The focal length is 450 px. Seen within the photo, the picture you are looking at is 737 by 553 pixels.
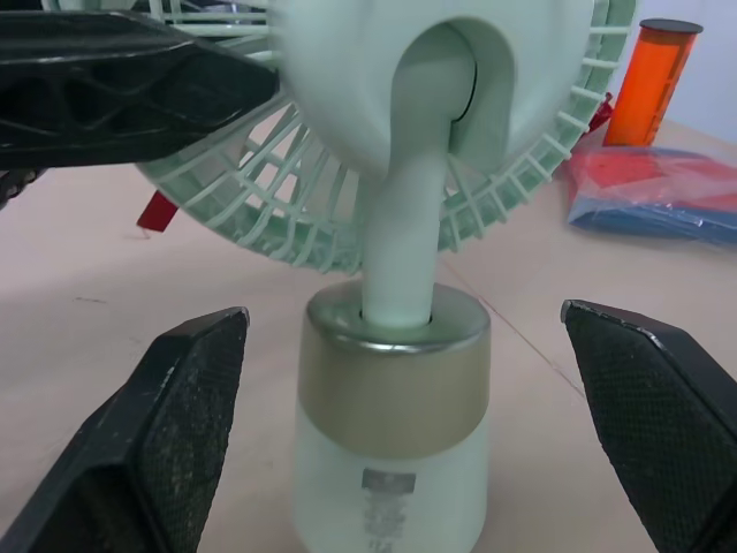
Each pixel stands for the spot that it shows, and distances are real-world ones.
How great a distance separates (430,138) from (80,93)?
6.1 cm

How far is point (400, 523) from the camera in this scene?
5.20 inches

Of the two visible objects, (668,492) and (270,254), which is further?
(270,254)

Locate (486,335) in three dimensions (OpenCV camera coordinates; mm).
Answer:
(35, 18, 136)

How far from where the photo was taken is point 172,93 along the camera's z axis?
79 millimetres

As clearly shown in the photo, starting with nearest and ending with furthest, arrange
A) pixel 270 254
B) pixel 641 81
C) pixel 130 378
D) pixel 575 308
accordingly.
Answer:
pixel 130 378 → pixel 575 308 → pixel 270 254 → pixel 641 81

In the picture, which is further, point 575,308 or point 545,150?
point 545,150

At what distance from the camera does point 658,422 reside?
68 mm

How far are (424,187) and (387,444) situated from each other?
72mm

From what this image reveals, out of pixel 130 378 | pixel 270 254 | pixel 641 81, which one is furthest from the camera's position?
pixel 641 81

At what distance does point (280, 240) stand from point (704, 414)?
96 millimetres

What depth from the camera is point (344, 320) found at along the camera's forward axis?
5.07 inches

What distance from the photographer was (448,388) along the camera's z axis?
0.125m

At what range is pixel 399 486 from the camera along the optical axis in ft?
0.423

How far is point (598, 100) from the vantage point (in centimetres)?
12.1

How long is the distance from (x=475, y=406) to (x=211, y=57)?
112 mm

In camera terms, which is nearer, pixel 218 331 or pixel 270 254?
pixel 218 331

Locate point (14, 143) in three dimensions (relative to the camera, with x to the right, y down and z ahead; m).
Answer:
(-0.058, -0.022, 0.072)

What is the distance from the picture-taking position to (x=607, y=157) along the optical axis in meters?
0.396

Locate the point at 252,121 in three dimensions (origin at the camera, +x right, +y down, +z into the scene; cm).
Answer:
(-2.5, -3.3, 9.6)

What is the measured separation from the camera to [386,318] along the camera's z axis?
0.417ft

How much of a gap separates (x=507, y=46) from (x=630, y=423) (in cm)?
6.5
